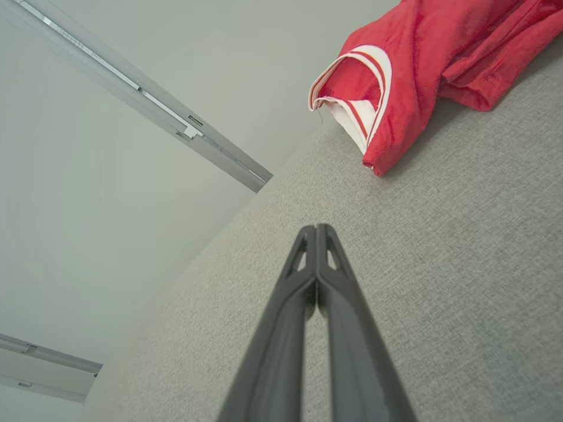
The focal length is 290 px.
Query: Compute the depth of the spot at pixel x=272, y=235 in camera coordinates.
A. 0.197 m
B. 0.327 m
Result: B
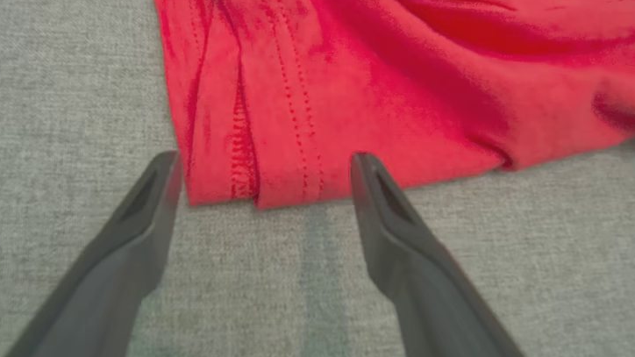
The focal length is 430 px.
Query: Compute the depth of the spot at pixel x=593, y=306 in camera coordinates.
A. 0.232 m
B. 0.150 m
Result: B
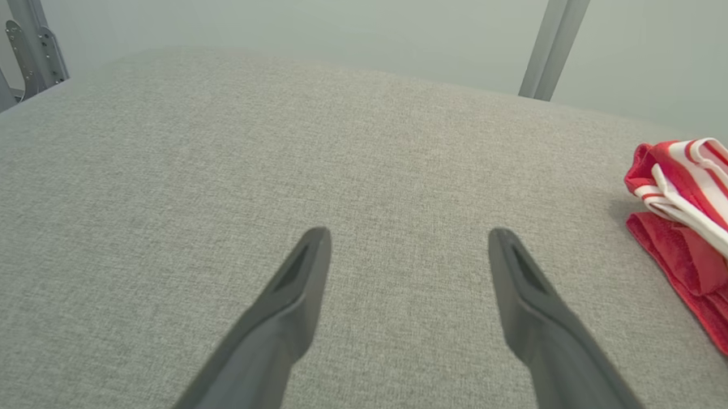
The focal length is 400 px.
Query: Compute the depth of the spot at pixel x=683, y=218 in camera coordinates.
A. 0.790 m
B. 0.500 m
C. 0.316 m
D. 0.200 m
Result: D
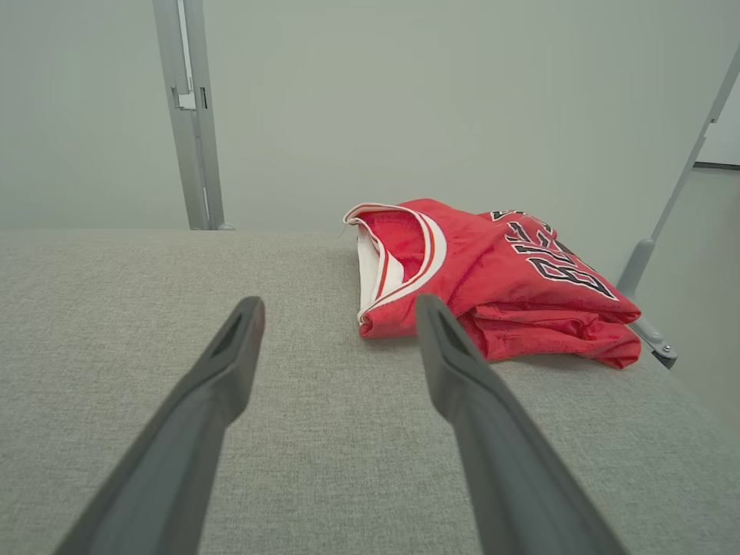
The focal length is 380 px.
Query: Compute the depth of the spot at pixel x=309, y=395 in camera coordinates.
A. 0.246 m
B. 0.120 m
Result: A
